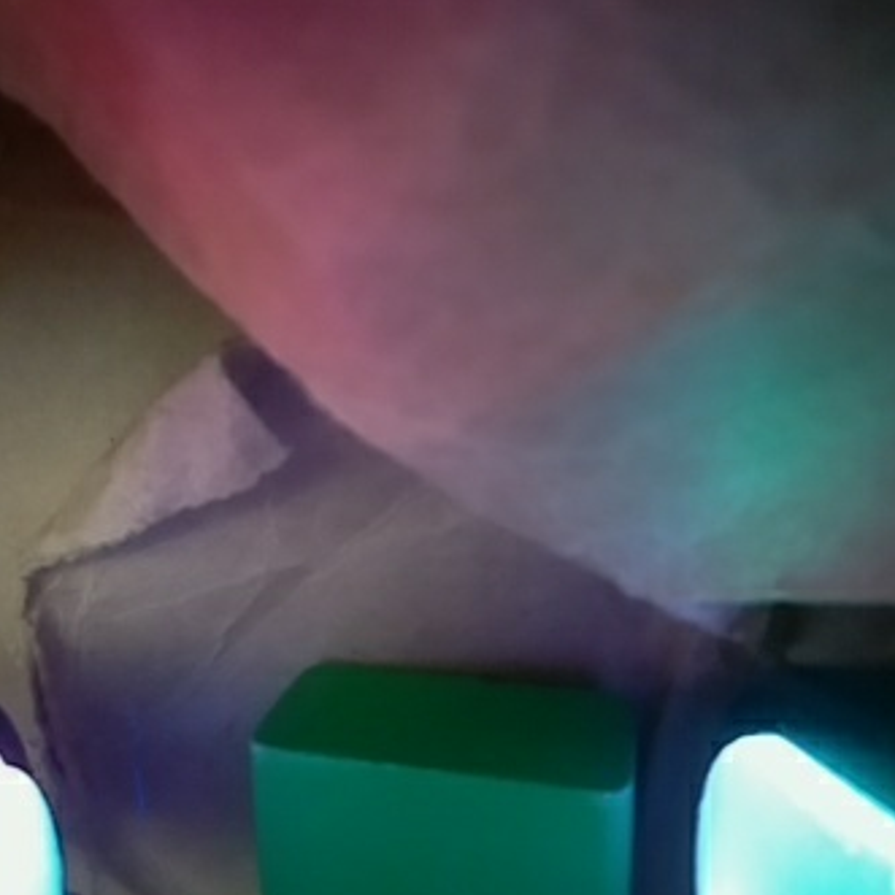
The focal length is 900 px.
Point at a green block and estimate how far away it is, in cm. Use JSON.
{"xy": [444, 820], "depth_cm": 6.8}
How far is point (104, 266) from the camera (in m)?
0.095
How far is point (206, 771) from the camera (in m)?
0.088
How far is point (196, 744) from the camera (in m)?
0.088
